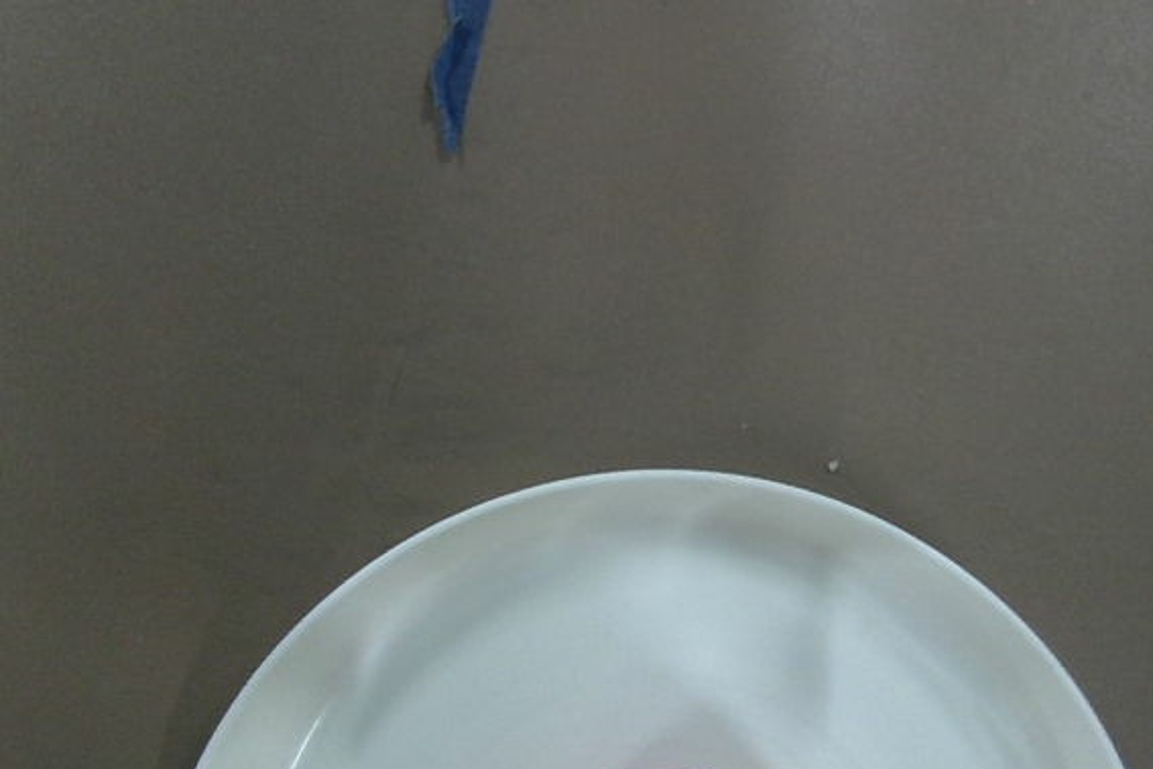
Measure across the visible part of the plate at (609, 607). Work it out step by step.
Real size ≈ 15.3 cm
Opposite edges: (243, 690), (1078, 690)
Size in the image = 1078 − 243 = 835 px
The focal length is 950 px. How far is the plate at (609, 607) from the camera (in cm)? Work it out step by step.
Depth = focal length × real size / size in the image = 950 × 15.3 / 835 = 17.4 cm
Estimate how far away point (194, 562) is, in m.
0.191
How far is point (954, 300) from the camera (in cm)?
20.0
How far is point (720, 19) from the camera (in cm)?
20.3
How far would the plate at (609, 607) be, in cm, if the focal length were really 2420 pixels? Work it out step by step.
Depth = focal length × real size / size in the image = 2420 × 15.3 / 835 = 44.3 cm
